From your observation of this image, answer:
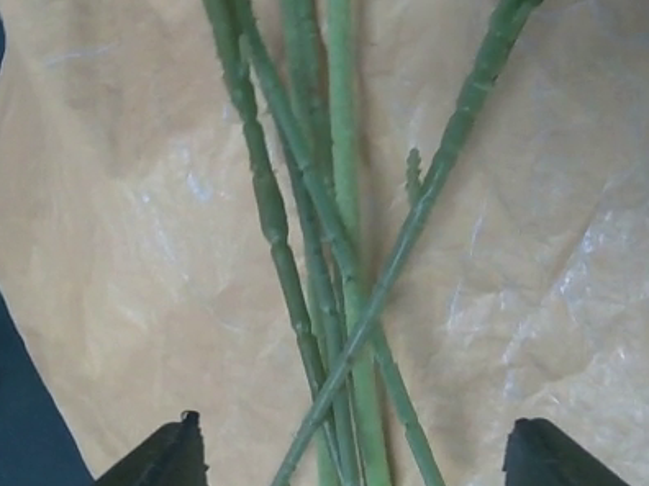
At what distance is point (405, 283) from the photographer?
0.18 metres

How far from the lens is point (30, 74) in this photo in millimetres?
279

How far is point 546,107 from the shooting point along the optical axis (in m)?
0.14

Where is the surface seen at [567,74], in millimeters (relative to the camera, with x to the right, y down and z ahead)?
(54, -37, 140)

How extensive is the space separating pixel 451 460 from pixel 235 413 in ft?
0.34

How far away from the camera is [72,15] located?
266mm

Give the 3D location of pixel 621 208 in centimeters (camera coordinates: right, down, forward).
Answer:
(6.4, -0.7, 13.6)

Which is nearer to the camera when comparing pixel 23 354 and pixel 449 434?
pixel 449 434

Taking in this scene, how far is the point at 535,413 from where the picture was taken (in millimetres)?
158

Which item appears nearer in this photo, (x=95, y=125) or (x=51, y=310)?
(x=95, y=125)

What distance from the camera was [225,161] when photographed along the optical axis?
0.22 metres

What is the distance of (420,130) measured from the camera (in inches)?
6.69

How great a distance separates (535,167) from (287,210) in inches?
3.30

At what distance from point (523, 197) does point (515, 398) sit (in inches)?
2.01

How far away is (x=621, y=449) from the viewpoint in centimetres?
14.3

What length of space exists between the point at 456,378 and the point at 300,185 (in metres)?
0.07

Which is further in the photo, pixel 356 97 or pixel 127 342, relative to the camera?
pixel 127 342

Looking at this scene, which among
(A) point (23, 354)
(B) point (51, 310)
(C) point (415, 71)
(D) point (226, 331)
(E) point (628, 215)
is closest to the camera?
(E) point (628, 215)

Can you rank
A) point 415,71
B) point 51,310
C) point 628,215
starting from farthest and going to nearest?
1. point 51,310
2. point 415,71
3. point 628,215

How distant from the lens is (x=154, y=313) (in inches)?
11.23

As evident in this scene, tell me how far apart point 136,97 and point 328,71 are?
0.311 ft

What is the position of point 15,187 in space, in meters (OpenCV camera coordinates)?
(-0.179, -0.032, 0.374)

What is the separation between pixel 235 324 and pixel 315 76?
104 mm
